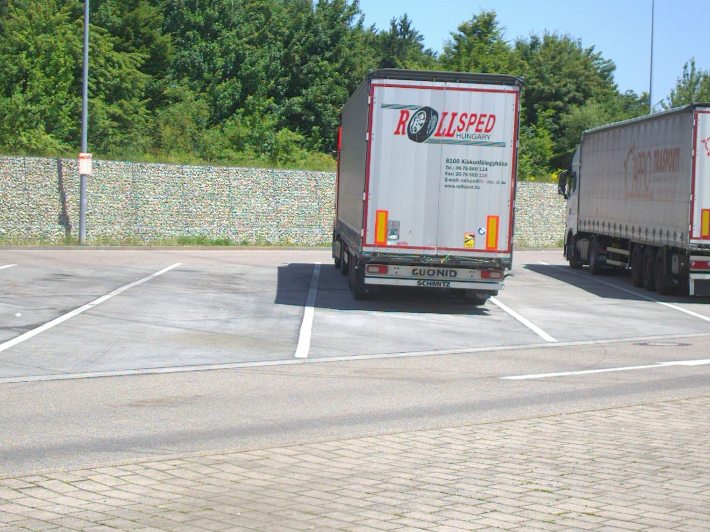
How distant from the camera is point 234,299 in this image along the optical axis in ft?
91.6

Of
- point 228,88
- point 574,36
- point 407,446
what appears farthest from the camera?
point 574,36

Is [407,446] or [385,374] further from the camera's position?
[385,374]

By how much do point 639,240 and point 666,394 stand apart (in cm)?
2715

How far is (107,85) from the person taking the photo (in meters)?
52.4

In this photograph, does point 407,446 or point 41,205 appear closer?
point 407,446

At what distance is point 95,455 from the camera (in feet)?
33.9

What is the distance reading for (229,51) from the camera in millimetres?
56664

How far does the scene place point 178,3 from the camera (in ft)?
186

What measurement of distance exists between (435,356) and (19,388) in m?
6.14

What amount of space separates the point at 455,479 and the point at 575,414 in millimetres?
4206

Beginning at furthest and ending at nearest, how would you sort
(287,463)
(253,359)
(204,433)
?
(253,359) → (204,433) → (287,463)

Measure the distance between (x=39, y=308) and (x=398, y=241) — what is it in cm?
612

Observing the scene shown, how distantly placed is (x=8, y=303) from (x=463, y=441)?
52.1ft

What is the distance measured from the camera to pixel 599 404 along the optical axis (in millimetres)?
14006

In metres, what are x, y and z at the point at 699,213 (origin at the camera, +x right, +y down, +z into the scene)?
(6.90, -1.06, 32.18)

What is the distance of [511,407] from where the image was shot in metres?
13.6

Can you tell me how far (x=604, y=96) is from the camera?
71816 millimetres

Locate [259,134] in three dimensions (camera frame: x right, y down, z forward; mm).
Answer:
(-3379, -4610, 56284)

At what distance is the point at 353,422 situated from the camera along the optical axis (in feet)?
40.7

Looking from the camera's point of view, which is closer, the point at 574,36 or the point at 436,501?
the point at 436,501

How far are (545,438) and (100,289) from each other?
1888 cm

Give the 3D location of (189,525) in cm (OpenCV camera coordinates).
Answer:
(-77, 120, 747)
